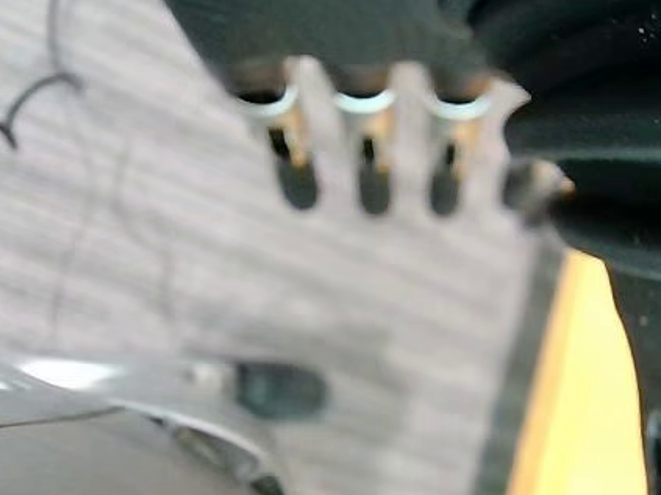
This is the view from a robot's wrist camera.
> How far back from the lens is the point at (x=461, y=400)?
From the viewpoint of this photo, the point at (x=461, y=400) is 574 mm away.
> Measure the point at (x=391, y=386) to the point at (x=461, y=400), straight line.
The estimated distance from the point at (x=461, y=400) to the point at (x=391, y=386) is 98 mm.
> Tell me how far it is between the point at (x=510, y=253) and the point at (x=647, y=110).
Straight-line distance, the point at (x=510, y=253) to the point at (x=647, y=110): 632 mm.
